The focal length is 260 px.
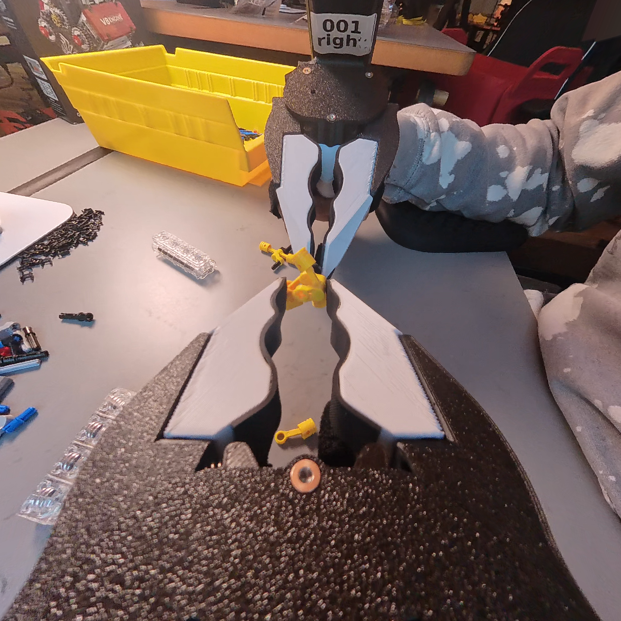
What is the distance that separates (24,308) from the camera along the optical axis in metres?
0.215

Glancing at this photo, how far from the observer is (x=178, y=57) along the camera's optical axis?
1.495 feet

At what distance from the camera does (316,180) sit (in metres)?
0.185

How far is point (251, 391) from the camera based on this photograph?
7.4 centimetres

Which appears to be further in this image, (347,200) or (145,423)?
(347,200)

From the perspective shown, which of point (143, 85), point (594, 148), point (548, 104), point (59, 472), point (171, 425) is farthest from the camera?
point (548, 104)

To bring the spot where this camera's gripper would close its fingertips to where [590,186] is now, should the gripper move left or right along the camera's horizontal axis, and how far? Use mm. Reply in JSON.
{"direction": "right", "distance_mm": 278}

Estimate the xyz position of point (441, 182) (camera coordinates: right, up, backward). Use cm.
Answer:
(13.7, 13.3, -27.1)

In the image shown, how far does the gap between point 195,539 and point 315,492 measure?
0.022m

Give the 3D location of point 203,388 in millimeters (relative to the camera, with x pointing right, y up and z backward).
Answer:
(-31, -22, -75)

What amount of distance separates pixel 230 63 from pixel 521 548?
62.0 cm

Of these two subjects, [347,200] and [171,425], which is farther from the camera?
[347,200]

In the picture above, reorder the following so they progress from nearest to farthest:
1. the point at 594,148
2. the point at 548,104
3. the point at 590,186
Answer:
the point at 594,148, the point at 590,186, the point at 548,104

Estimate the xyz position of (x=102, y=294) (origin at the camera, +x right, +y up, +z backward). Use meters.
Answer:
(-0.185, 0.014, -0.231)

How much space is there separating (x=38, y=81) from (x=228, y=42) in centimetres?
32.9

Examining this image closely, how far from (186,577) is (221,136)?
1.257ft

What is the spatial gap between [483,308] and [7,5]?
2.399ft

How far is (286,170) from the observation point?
17.3cm

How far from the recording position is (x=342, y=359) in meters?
0.108

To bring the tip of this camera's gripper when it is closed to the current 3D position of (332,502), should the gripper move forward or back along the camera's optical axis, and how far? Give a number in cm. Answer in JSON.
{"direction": "back", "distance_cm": 10.4}

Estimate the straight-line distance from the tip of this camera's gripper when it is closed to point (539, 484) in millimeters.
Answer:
188

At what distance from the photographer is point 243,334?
9.6 centimetres

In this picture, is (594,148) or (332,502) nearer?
(332,502)

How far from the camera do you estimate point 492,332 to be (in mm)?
237

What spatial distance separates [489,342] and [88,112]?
58.3 centimetres

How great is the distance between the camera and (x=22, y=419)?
6.26 inches

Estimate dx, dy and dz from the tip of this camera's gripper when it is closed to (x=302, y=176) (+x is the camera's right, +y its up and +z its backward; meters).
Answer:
(-0.005, 0.074, -0.019)
